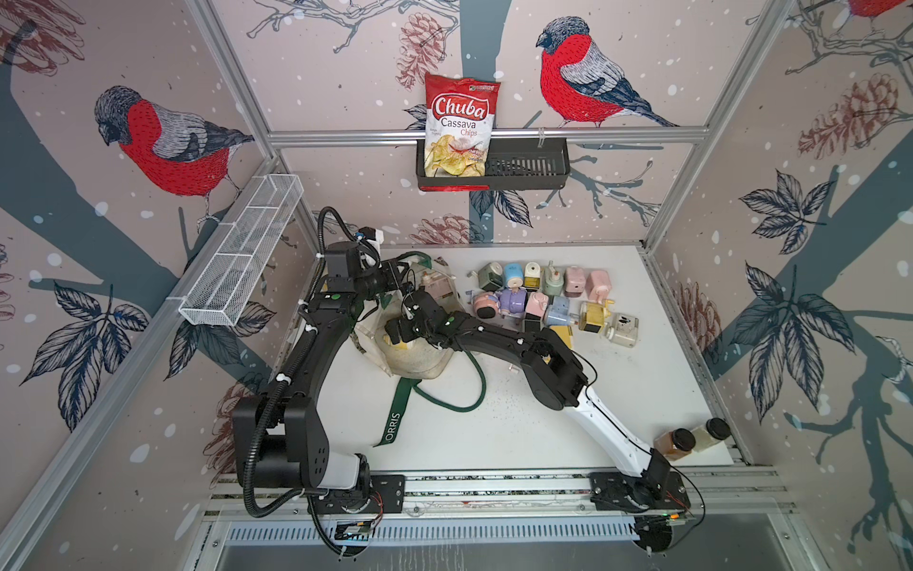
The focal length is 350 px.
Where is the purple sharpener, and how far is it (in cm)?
(516, 301), 101.0 cm
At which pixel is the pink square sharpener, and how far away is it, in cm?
(599, 283), 103.5 cm
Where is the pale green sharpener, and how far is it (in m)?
(553, 285), 1.047 m
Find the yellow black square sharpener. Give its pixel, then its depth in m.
(591, 316), 0.992 m
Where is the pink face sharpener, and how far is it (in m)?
(485, 303), 1.001 m
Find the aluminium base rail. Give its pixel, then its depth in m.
(451, 508), 0.735 m
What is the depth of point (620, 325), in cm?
97.4
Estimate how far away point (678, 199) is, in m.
1.09
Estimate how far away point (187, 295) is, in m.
0.65
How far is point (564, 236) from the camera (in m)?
1.27
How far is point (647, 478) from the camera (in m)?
0.63
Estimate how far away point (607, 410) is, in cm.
65.2
